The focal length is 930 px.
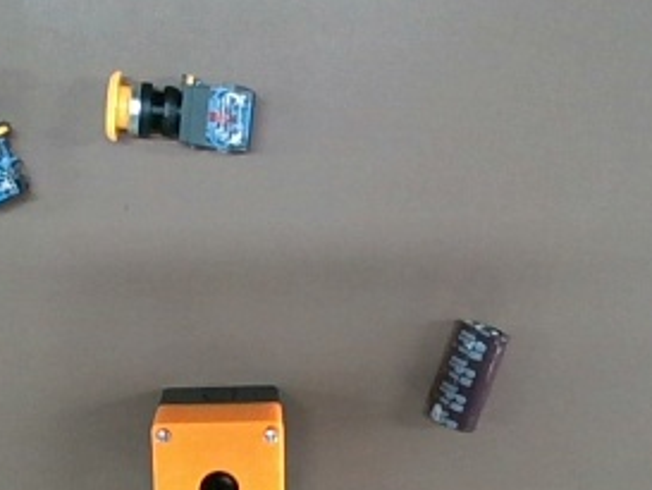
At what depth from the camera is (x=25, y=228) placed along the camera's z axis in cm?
53.1

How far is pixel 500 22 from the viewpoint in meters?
0.534

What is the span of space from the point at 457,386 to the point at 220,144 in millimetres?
197

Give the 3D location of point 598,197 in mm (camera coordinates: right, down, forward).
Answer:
(160, -28, 558)

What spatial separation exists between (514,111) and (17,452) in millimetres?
362

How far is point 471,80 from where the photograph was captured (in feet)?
1.767

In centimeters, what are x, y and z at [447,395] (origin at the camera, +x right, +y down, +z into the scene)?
(7.1, 8.9, 55.1)

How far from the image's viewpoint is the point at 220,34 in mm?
522

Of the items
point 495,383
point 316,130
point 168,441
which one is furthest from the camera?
point 495,383

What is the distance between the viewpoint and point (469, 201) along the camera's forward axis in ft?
1.809

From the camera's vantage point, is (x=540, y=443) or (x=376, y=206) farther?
(x=540, y=443)

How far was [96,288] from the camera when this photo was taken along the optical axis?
541mm

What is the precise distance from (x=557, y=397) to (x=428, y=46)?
0.229 meters

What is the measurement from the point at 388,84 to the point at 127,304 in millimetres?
199

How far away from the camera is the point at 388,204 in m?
0.547

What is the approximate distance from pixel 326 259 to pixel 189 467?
144mm

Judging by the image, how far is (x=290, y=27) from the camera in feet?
1.720

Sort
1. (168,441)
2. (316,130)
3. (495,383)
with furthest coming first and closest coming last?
(495,383) > (316,130) > (168,441)

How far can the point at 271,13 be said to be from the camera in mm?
522

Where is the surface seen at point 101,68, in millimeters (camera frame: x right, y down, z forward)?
(-127, -100, 519)

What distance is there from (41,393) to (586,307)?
334mm

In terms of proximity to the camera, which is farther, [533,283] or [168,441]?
[533,283]

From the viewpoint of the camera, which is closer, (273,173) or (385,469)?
(273,173)
